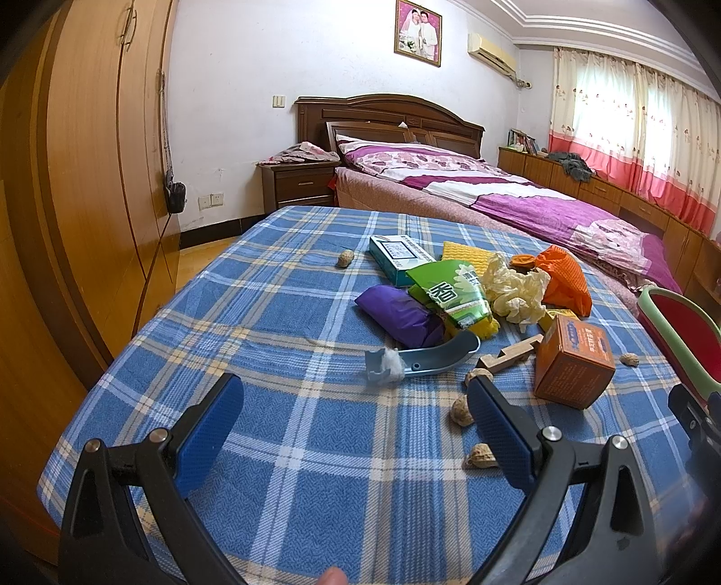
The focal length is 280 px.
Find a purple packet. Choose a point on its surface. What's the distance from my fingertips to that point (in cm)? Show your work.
Where the fingertips would meet: pixel (356, 369), depth: about 13.1 cm
Purple packet: pixel (394, 309), depth: about 20.1 cm
Ahead = object depth - fingertip depth = 20.1 - 13.1 = 7.0 cm
Right of the fingertips: about 2.7 cm
Down from the fingertips: about -2.6 cm
Distance = sqrt(ahead^2 + right^2 + down^2) = sqrt(7.0^2 + 2.7^2 + (-2.6)^2) = 7.9 cm
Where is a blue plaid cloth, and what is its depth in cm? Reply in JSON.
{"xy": [331, 470], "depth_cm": 11.8}
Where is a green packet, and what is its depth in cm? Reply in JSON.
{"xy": [451, 285], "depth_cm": 18.6}
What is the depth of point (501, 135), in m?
2.760
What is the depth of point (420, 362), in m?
0.177
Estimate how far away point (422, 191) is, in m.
1.193
